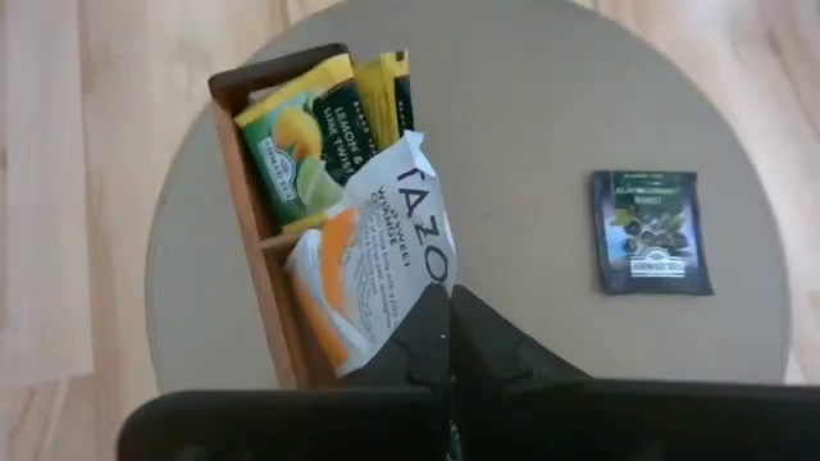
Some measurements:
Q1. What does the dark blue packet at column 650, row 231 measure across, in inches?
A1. 3 inches

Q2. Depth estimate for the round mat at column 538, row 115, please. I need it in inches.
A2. 10 inches

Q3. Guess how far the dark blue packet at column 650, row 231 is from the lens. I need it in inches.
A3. 10 inches

